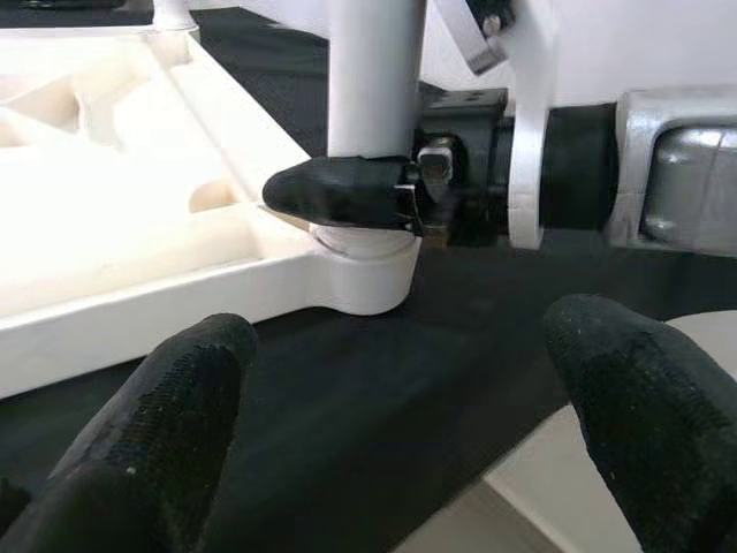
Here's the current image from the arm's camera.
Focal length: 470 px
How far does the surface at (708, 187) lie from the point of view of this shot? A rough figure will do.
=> 14 cm
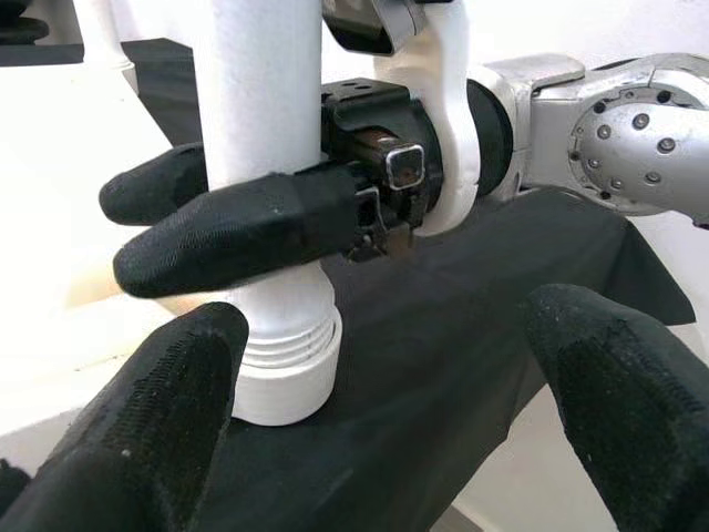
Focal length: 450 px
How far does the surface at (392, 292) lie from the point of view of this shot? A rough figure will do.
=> 29 cm
